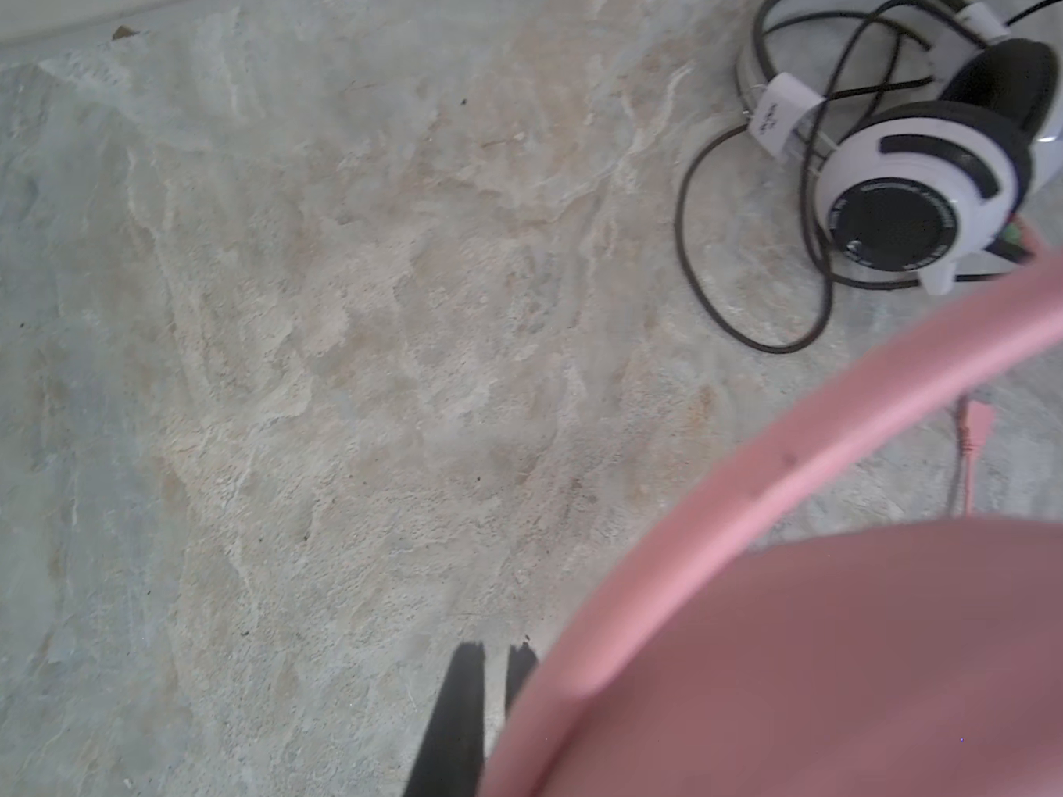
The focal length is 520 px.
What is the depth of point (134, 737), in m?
0.292
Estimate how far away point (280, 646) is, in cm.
30.5
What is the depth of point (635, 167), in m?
0.384
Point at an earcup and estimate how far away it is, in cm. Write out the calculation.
Position in the image: (1008, 79)
Edges: (968, 62), (1053, 96)
Size in pixels = √((1053 − 968)² + (96 − 62)²) = 92 px
Actual size ≈ 5.7 cm
Depth = focal length × actual size / size in pixels = 520 × 5.7 / 92 = 32.2 cm
